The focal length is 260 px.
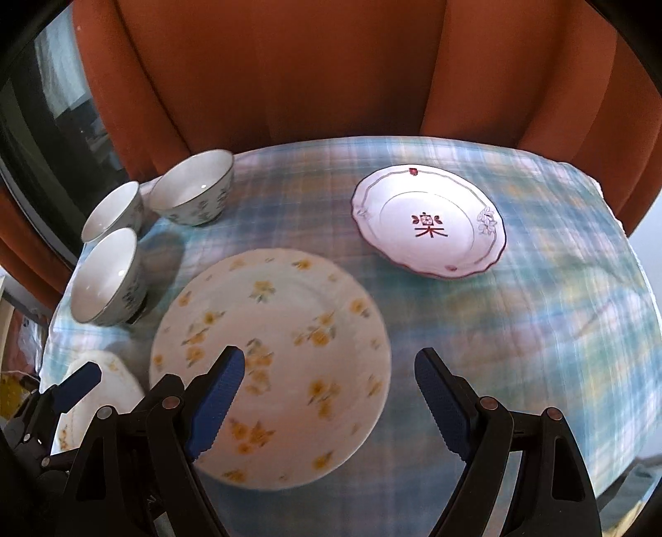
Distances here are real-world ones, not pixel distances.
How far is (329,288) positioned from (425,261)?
0.352 feet

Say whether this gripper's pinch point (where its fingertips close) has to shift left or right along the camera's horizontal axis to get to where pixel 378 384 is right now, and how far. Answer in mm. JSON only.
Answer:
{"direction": "right", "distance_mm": 32}

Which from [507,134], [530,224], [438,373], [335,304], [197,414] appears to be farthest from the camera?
[507,134]

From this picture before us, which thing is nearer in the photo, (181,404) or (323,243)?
(181,404)

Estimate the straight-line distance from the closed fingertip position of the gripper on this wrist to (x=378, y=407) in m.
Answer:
0.060

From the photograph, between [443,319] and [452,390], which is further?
[443,319]

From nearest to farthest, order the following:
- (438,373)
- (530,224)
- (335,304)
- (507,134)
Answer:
(438,373) → (335,304) → (530,224) → (507,134)

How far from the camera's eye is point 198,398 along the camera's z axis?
0.229 feet

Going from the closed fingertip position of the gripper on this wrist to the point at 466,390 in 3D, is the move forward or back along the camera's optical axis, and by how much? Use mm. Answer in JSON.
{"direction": "back", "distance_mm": 56}

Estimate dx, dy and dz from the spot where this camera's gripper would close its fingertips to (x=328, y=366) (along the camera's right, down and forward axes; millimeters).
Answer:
(-2, 28, 61)

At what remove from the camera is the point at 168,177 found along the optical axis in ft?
0.931

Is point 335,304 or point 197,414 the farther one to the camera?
point 335,304

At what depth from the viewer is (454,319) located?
0.717 ft

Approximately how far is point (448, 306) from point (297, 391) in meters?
0.159

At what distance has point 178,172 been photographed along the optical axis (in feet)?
0.958

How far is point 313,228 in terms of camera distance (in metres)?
0.291

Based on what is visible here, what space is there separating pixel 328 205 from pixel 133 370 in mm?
305

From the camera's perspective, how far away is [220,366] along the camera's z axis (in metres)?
0.089

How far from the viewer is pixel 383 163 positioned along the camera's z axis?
0.351 metres

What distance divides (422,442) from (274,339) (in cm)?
15.3

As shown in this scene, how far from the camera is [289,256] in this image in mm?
227

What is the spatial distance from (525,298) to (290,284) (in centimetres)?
25.0

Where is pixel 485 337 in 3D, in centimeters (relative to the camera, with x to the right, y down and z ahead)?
(14.7, 5.2, 20.5)

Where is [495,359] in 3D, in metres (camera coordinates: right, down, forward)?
(0.154, 0.072, 0.193)

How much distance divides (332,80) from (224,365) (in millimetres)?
402

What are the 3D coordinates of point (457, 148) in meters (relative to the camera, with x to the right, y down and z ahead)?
(0.222, -0.233, 0.356)

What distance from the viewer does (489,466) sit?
0.138 ft
